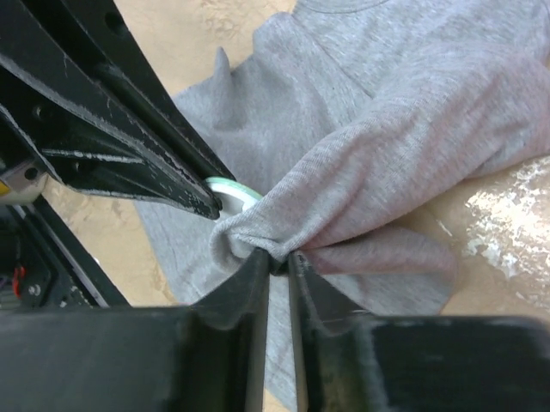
Q: How far does the camera sit from the point at column 455, row 137, in centimeters? Digits only.
A: 16.2
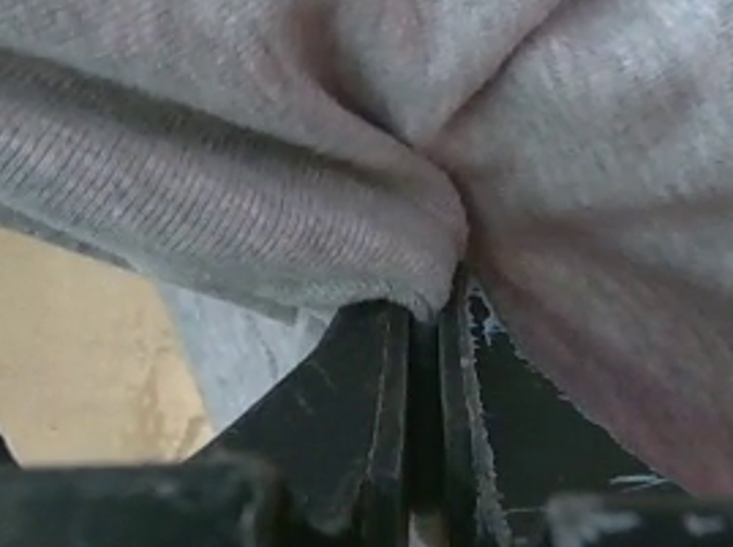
Q: How far does the camera sit from the point at column 132, row 161, in centimeters? Digits only.
A: 10.6
